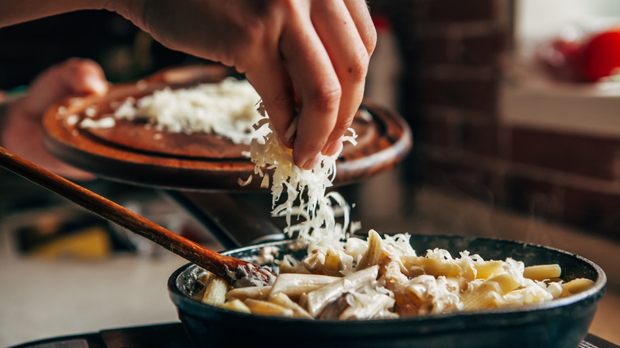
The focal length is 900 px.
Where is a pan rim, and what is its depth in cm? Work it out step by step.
Position in the image: (511, 310)
Opposite edges: (171, 297), (603, 288)
Size in pixels = √((603 − 171)² + (297 − 288)²) = 432 px
True size ≈ 21.3 cm
Depth = focal length × true size ÷ size in pixels = 900 × 21.3 ÷ 432 = 44.4 cm
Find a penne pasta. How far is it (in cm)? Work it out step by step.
Position in the image: (268, 308)
Opposite edges: (243, 302), (292, 314)
Size in pixels = √((292 − 243)² + (314 − 302)²) = 50 px
True size ≈ 2.7 cm
Depth = focal length × true size ÷ size in pixels = 900 × 2.7 ÷ 50 = 48.6 cm
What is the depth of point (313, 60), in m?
0.477
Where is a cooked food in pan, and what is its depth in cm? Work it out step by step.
Position in the image: (370, 262)
Opposite edges: (204, 275), (586, 288)
Size in pixels = √((586 − 204)² + (288 − 275)²) = 382 px
True size ≈ 21.6 cm
Depth = focal length × true size ÷ size in pixels = 900 × 21.6 ÷ 382 = 50.9 cm
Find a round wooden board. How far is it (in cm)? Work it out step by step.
Position in the image: (195, 148)
Opposite edges: (46, 135), (408, 148)
Size in pixels = √((408 − 46)² + (148 − 135)²) = 362 px
True size ≈ 28.3 cm
Depth = focal length × true size ÷ size in pixels = 900 × 28.3 ÷ 362 = 70.4 cm
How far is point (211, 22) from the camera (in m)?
0.477
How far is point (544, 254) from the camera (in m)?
0.525
